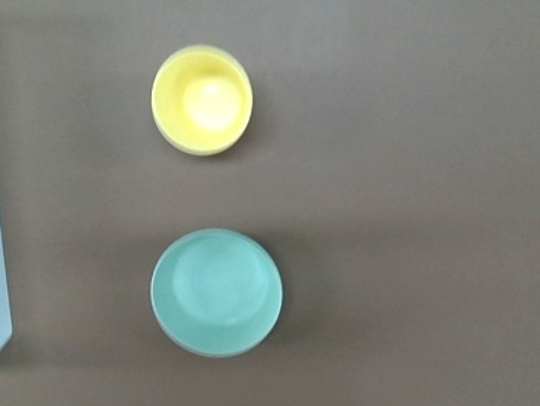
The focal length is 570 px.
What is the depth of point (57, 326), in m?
0.58
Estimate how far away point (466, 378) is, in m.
0.59
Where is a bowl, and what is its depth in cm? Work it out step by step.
Pixel: (200, 97)
Edges: (202, 46), (202, 155)
Span in the image = 155 - 46 = 109 px
Actual span ≈ 8.9 cm
Depth = focal length * actual span / span in the image = 570 * 8.9 / 109 = 46.5 cm
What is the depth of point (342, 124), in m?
0.52
